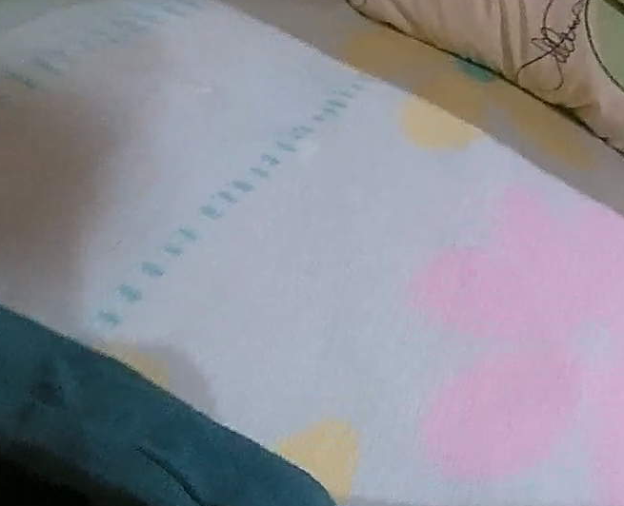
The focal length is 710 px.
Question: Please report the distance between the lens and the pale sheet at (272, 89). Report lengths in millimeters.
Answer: Maybe 473 mm.

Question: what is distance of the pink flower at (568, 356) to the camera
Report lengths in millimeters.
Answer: 381 mm, roughly.

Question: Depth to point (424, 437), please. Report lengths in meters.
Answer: Point (424, 437) sits about 0.304 m away.

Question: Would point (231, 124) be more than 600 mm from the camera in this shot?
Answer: No

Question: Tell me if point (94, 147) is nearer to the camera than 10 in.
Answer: No

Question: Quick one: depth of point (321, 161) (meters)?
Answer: Close to 0.428 m.

